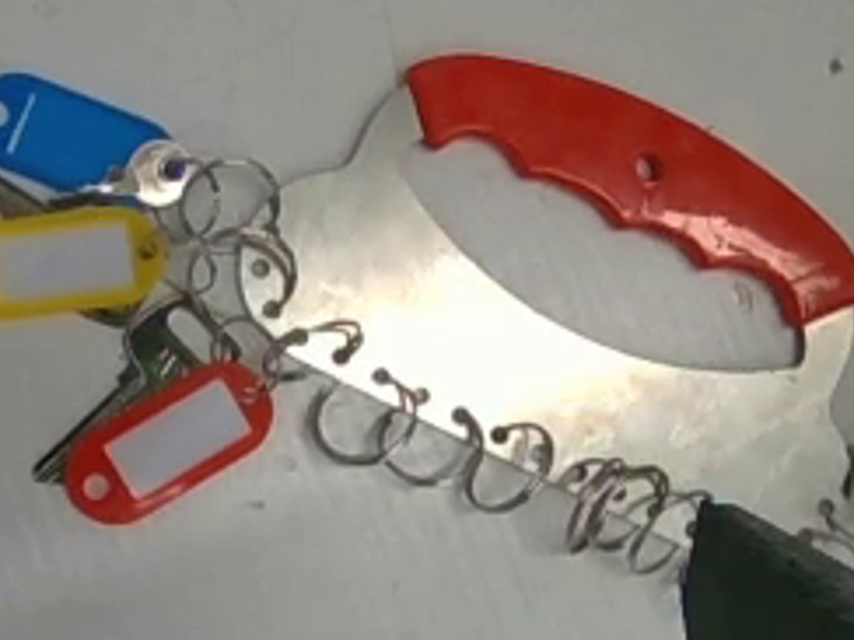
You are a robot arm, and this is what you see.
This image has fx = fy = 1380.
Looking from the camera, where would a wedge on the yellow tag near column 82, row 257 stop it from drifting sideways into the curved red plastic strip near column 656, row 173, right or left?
Right.
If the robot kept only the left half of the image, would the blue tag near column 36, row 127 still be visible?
Yes.
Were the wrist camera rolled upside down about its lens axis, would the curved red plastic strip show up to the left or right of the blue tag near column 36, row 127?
Left.
